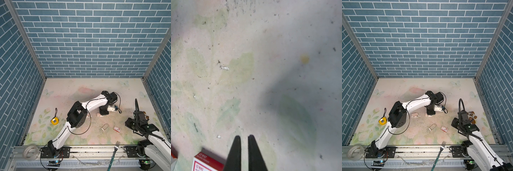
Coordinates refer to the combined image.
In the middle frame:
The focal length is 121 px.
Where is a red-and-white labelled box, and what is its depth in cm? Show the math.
Pixel: (206, 164)
Endpoints: (192, 163), (221, 163)
Apparent size = 221 − 192 = 29 px
Actual size ≈ 3.6 cm
Distance from the camera = focal length × actual size ÷ apparent size = 121 × 3.6 ÷ 29 = 15.0 cm
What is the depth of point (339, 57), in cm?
9.4
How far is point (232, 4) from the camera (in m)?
0.129
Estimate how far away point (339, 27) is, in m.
0.093
